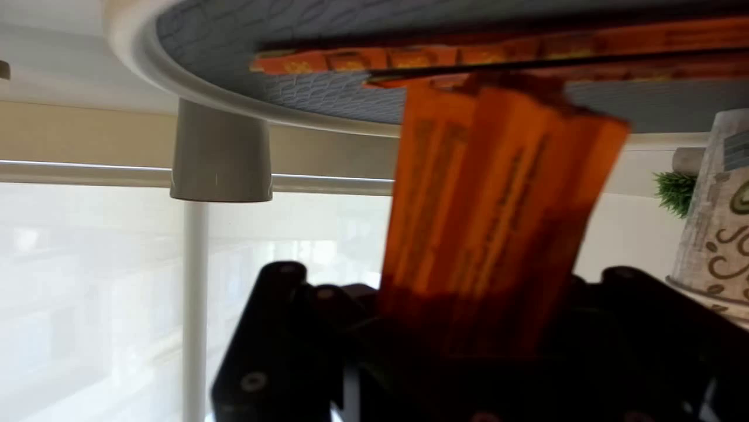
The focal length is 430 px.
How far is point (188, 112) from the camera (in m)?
0.349
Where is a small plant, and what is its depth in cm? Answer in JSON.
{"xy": [677, 183], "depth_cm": 61.8}
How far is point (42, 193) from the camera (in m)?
0.833
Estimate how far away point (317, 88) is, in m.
0.269
